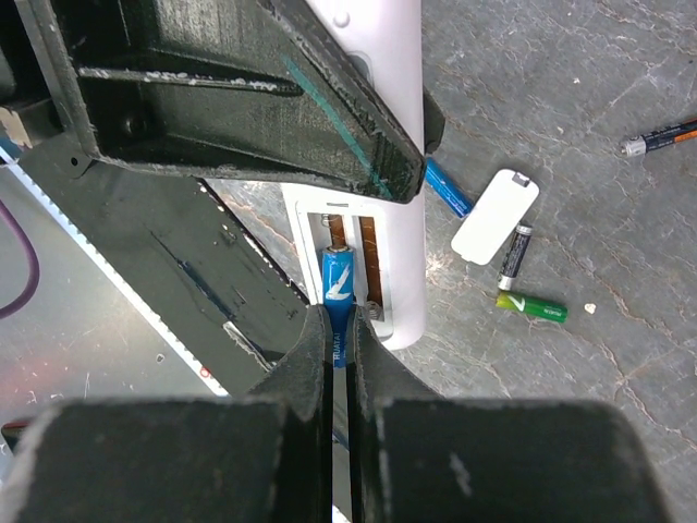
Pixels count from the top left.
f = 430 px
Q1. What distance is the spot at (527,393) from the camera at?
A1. approx. 29.6 cm

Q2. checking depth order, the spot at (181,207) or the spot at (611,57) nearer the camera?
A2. the spot at (611,57)

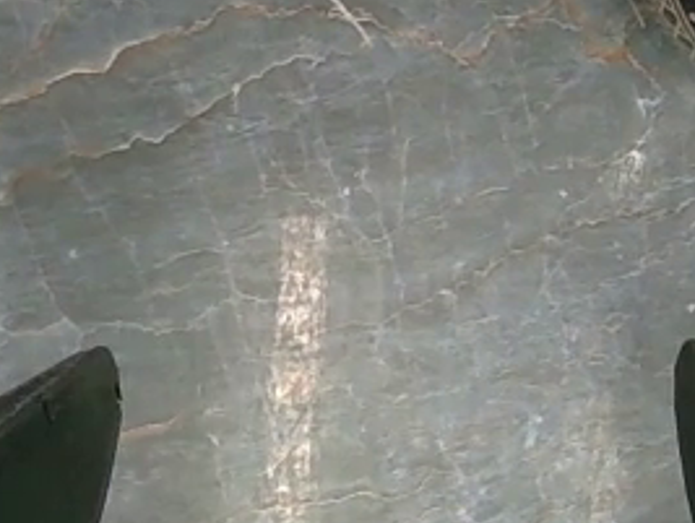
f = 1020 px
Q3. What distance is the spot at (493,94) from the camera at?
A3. approx. 29.3 cm

